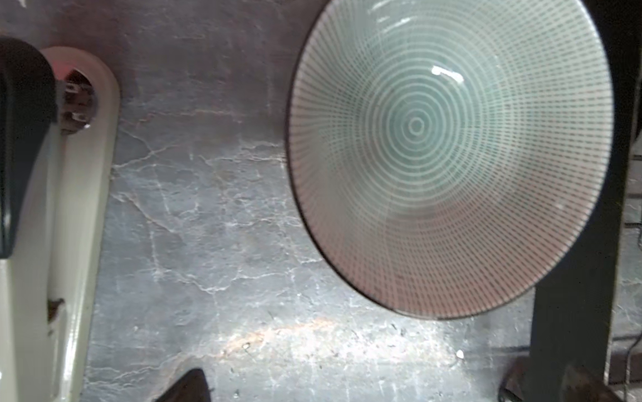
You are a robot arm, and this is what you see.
<question>Which lies at the greater depth: the table at pixel (202,188) or the point at (361,251)? Answer in a sentence.</question>
<answer>That would be the table at pixel (202,188).</answer>
<question>Not the pixel distance, the real one: how far is the point at (189,340) from the table at pixel (202,188)? Use millimeters. A rough figure will do. Tell me briefly.</question>
<answer>Around 72 mm, point to point.</answer>
<question>Quick one: depth of the point at (551,260)? Use millimeters. A rough figure will do. Tell me briefly.</question>
<answer>Depth: 129 mm.</answer>
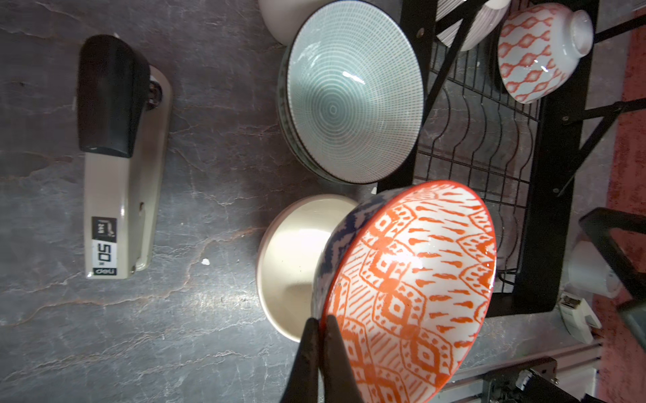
<question>Which lies at the greater depth: the orange-and-white bowl at pixel (538,59) or the stapler at pixel (115,157)? Answer in a sentence.</question>
<answer>That would be the orange-and-white bowl.</answer>
<question>Not the pixel distance, the real one: how far is the point at (172,91) from the stapler at pixel (115,157)? Use millimeters. A rough figure will do. Tell me briefly.</question>
<answer>Around 79 mm, point to point.</answer>
<question>Quick one: depth of the orange-patterned bowl at pixel (413,286)? Use millimeters. A rough figure will do. Tell me briefly.</question>
<answer>Depth: 154 mm.</answer>
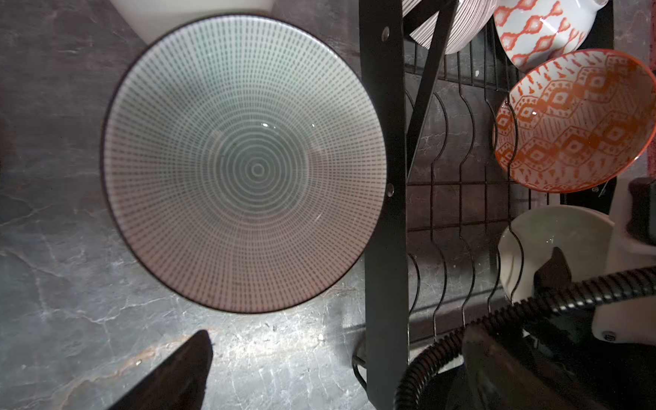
<question>Which lies at the greater depth: the point at (421,85) or the point at (478,135)? Answer in a sentence.</question>
<answer>That would be the point at (478,135).</answer>
<question>Not the pixel distance, the real one: how far is the point at (134,87) from the point at (397,145)? Use millimeters. A rough figure will do. Tell me briefly.</question>
<answer>Around 128 mm, point to point.</answer>
<question>Quick one: depth of the green bowl at pixel (244,166)? Use millimeters. A rough figure will do. Tell me briefly.</question>
<answer>Depth: 147 mm.</answer>
